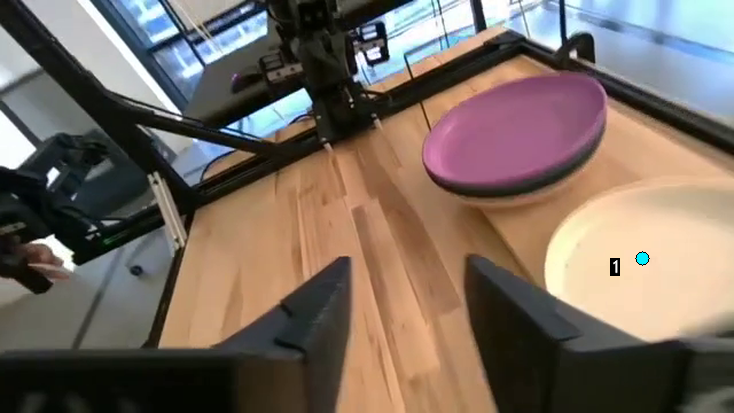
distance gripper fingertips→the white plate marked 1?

29.1 cm.

